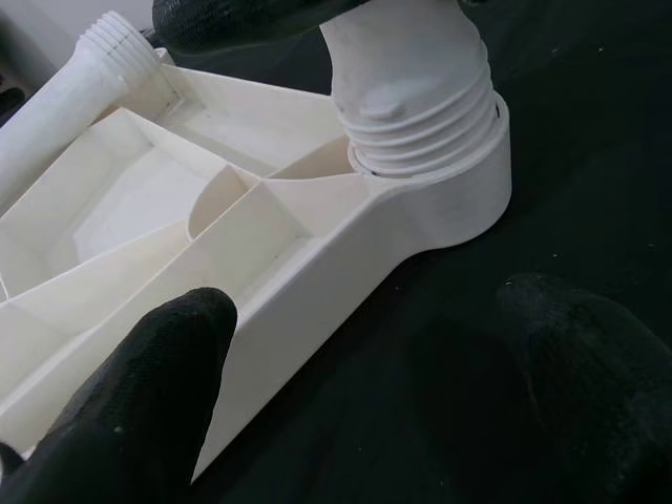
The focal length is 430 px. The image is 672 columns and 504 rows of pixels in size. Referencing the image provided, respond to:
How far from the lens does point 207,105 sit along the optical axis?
348 millimetres

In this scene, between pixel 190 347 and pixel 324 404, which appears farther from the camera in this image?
pixel 324 404

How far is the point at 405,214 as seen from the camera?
157 mm

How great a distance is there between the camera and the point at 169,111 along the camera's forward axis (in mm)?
366

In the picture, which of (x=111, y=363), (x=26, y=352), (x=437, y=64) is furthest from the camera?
(x=26, y=352)

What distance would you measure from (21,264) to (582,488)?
0.327m

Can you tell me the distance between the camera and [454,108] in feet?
0.428

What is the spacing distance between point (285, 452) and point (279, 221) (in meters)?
0.097

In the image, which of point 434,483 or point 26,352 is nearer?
point 434,483

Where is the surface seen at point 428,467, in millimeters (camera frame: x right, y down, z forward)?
(28, 68, 133)

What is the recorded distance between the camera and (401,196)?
0.488ft

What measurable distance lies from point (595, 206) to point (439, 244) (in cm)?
6.0

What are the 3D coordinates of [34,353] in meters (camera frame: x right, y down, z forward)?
(-0.157, 0.053, 0.219)

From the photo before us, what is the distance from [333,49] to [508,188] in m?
0.084

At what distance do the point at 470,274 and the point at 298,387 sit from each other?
0.080 m

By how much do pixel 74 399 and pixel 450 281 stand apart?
0.134 meters

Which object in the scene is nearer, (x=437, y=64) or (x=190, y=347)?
(x=190, y=347)

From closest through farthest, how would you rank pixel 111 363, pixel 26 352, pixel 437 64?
pixel 111 363 < pixel 437 64 < pixel 26 352

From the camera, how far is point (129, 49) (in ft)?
0.986

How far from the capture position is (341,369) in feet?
0.535

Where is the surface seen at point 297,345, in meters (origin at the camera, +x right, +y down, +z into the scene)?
(-0.015, 0.035, 0.156)

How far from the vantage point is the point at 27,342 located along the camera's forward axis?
0.217m

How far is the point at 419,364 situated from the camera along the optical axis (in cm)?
15.4
